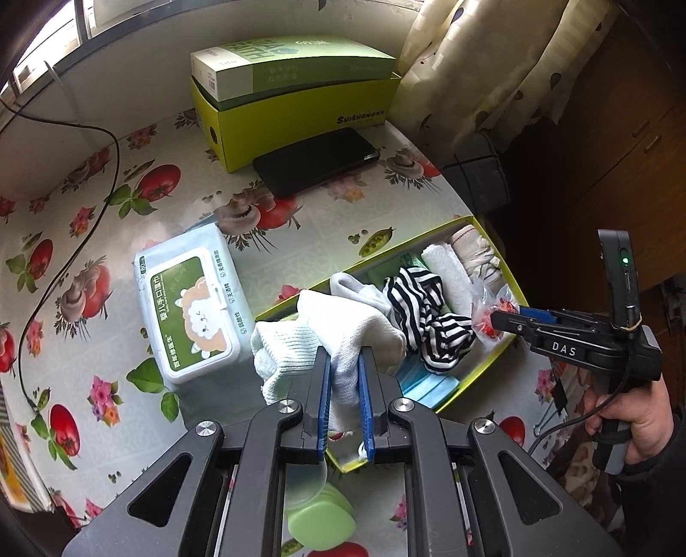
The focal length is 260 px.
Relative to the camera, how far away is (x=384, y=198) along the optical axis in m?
0.320

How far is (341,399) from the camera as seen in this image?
113mm

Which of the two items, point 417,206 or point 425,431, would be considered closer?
point 425,431

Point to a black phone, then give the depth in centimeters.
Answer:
(317,160), 31.1 centimeters

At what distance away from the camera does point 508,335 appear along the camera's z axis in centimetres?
26.0

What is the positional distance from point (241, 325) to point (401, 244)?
0.560ft

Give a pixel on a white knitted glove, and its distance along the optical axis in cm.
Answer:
[338, 330], 11.3 cm

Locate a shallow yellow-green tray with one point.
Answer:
[480,377]

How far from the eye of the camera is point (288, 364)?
0.115 m

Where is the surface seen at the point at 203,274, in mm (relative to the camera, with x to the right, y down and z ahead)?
(-105, -10, 181)

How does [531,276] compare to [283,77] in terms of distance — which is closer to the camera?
[283,77]

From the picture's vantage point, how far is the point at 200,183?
0.281 m

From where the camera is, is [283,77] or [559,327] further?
[283,77]

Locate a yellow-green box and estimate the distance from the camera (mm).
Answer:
[300, 115], 276 mm

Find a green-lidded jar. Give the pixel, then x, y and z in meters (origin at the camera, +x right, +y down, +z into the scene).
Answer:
(321, 514), at (-0.014, 0.168, 0.141)

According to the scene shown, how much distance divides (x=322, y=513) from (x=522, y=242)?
1008 millimetres

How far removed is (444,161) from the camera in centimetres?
44.9

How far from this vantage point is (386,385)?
9.1 cm

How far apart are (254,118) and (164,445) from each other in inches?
14.06

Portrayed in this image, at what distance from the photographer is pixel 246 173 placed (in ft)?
0.976

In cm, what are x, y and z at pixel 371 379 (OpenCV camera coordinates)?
(1.1, 3.4, 9.4)

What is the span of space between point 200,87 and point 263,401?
0.355m
